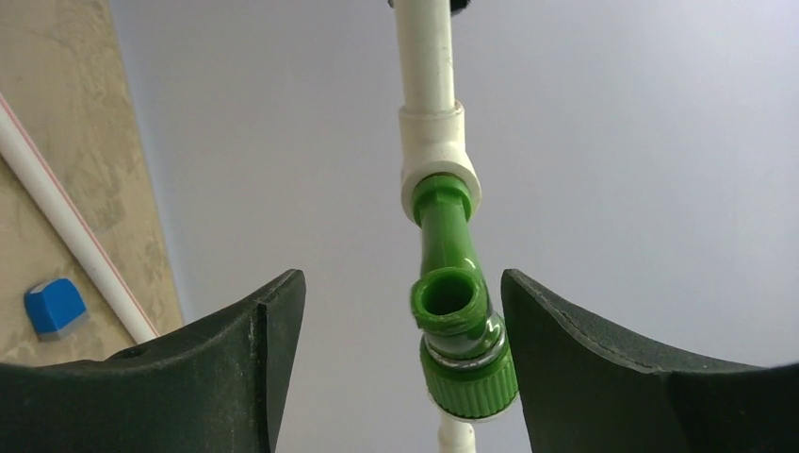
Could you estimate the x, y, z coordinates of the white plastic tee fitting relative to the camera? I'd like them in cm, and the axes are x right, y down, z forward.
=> (1.3, -3.5, 18.9)
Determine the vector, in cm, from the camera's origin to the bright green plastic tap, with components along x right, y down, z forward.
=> (1.5, 2.4, 11.9)
